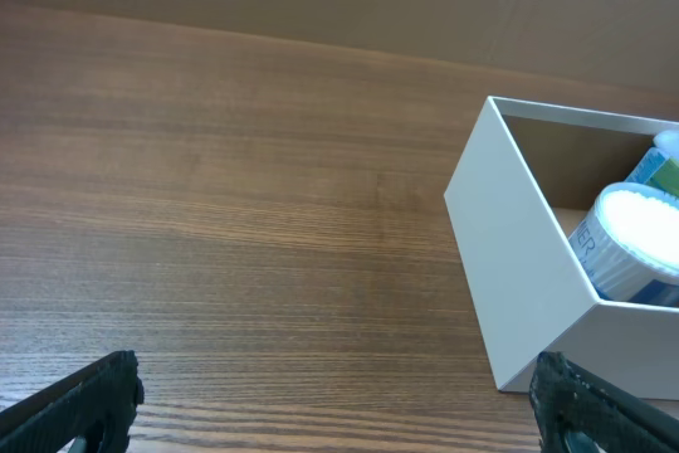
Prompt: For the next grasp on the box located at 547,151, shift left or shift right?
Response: right

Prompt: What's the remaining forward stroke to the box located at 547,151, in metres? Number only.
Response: 0.263

